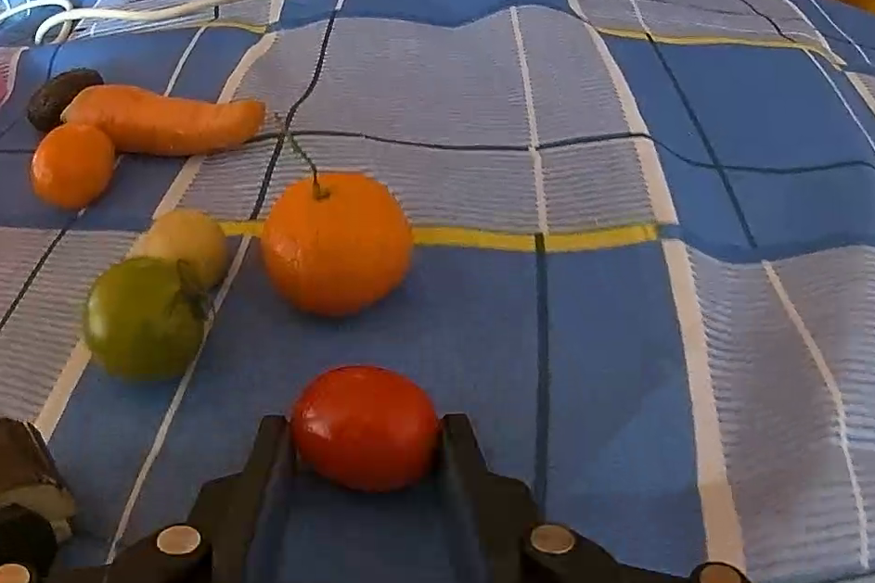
If a cloth were dragged sideways across the view toward the right, which would be the final one it met, the red tomato seen at <362, 424> or the carrot?

the red tomato

In a left-right flipped copy of this picture, which side would the carrot be on relative to the red tomato seen at <362, 424>, left or right?

right

If you guide a person sharing the camera's view toward the dark round fruit seen at <47, 102> by clock directions, with 12 straight ahead, is it closer to 9 o'clock or 3 o'clock?

9 o'clock

A robot must accept the correct claim about distance to the camera. Which does it accept: the orange seen at <336, 236> is nearer or the dark round fruit seen at <47, 102> is nearer?

the orange is nearer

In a depth visualization where nearer surfaces are drawn brighter, which would appear brighter, the carrot or the orange seen at <336, 236>?

the orange

If this photo were rotated a quarter turn counterclockwise, would the orange seen at <336, 236> end up above or below the dark round fruit seen at <47, 102>?

above

